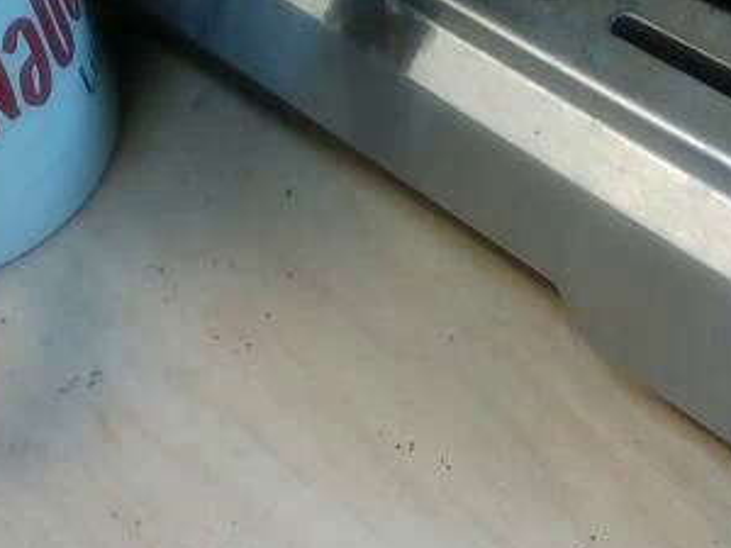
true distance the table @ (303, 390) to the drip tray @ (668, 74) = 94 mm.
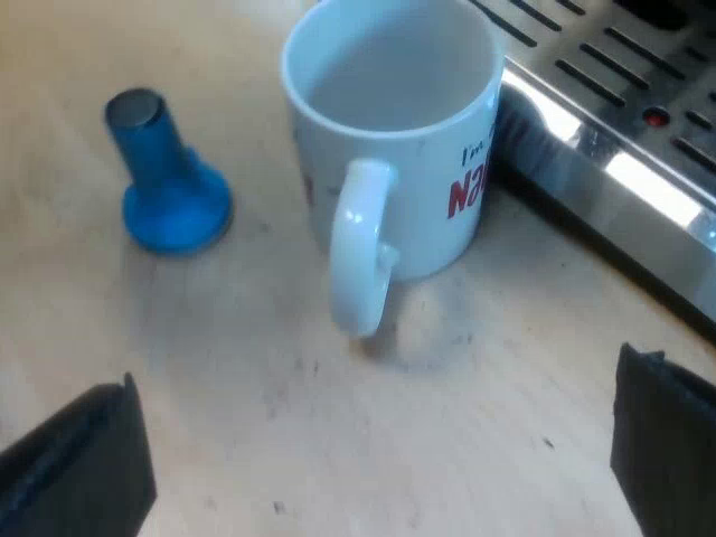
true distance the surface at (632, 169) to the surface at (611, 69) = 52 mm.
